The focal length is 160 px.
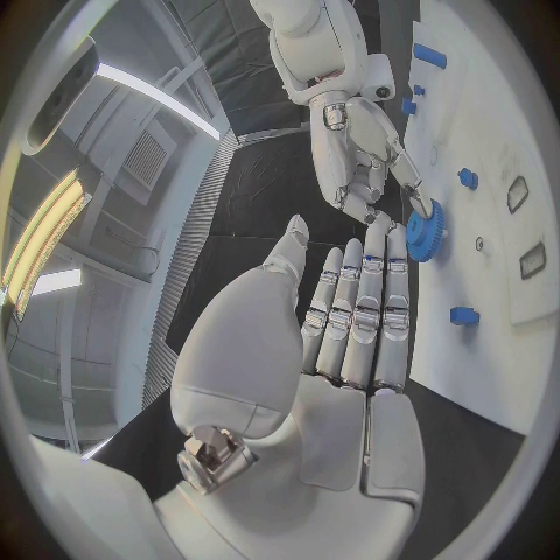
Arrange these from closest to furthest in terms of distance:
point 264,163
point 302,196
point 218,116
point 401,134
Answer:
point 401,134
point 302,196
point 264,163
point 218,116

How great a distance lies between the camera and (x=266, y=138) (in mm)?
1116

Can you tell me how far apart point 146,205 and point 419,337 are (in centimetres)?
244.3

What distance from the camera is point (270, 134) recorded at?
3.647 feet

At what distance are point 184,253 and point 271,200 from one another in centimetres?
85.8

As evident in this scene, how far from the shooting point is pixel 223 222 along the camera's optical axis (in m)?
1.05

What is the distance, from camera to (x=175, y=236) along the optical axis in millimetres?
1330

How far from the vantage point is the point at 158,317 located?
117.1cm

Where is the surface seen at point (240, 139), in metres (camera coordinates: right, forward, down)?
(-0.411, 1.267, -1.130)

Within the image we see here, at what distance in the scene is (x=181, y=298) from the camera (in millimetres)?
1016

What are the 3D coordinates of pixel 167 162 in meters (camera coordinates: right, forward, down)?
(-1.550, 1.542, -1.298)

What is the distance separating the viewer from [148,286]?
1.28m

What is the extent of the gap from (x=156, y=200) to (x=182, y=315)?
1.40 meters

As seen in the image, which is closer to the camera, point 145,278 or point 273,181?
point 273,181

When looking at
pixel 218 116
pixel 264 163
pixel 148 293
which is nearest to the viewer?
pixel 264 163

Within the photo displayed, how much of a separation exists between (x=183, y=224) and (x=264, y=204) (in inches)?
37.84

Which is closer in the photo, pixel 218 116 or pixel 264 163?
pixel 264 163

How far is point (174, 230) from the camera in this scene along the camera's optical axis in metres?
1.36

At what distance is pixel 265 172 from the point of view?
1.00 metres

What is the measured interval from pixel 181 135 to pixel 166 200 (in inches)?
35.29

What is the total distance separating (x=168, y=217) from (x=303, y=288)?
162.3cm

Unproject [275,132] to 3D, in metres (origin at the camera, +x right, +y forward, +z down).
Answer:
(-0.059, 1.093, -1.016)

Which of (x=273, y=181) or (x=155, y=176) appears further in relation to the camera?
(x=155, y=176)
